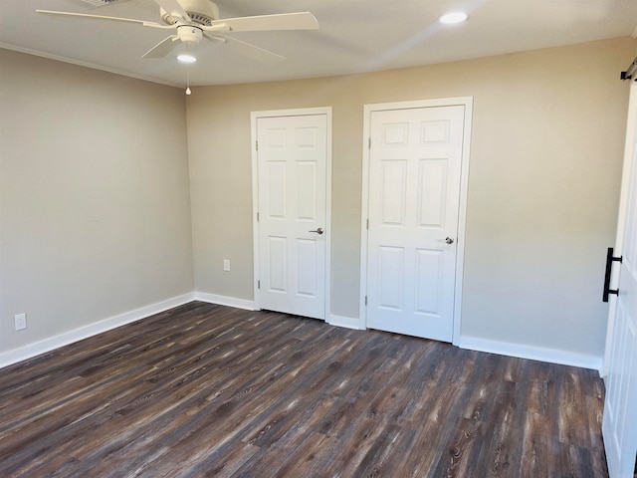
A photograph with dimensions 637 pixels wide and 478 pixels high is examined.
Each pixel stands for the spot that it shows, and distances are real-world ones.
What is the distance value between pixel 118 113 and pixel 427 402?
3695 millimetres

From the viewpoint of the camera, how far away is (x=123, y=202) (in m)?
4.06

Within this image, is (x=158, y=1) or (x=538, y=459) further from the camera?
(x=538, y=459)

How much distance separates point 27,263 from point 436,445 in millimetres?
3305

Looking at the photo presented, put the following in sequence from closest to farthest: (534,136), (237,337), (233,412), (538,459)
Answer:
(538,459)
(233,412)
(534,136)
(237,337)

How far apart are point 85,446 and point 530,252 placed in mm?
3309

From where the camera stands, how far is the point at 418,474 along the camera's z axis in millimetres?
2090

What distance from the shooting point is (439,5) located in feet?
7.46

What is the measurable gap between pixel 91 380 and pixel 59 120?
2.13 m

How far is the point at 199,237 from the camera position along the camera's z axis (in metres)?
4.89

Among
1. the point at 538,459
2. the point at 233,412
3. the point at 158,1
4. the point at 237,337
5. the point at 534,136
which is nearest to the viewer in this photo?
the point at 158,1

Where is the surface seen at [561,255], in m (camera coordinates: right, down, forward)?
(1.88, 0.13, 3.19)

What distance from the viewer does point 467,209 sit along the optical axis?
3486 millimetres

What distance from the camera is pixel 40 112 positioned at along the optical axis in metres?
3.33

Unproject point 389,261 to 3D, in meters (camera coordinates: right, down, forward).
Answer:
(0.67, 0.21, 3.90)

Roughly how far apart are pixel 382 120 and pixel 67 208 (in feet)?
9.41

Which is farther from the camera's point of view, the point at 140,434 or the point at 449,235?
the point at 449,235

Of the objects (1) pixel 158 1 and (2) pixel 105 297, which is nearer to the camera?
(1) pixel 158 1

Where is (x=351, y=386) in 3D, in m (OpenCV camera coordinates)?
(0.24, 1.06, 2.97)

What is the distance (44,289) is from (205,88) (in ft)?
8.48

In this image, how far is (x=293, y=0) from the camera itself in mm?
2229

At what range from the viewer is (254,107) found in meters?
4.35

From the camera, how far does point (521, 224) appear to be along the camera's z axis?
10.8ft
